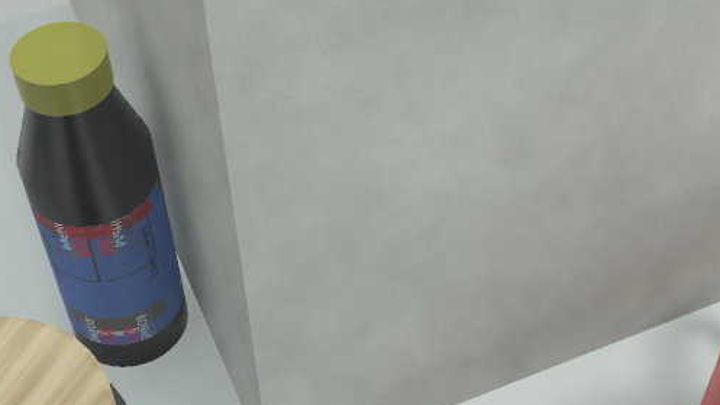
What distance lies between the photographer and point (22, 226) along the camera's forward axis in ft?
1.616

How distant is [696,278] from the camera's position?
0.438 metres

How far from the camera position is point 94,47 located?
0.356m

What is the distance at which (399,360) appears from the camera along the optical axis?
1.283 feet

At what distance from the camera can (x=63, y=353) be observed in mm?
269

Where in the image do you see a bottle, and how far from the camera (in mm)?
[97, 197], 372 mm

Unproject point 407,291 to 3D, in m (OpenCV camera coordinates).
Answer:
(0.015, 0.028, 0.364)

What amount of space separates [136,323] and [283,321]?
0.098 m

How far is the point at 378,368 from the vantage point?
1.276 feet

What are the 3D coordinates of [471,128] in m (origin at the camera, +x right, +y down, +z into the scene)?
(0.031, -0.021, 0.320)

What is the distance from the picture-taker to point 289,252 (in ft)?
1.067

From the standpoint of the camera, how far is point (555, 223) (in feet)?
1.219
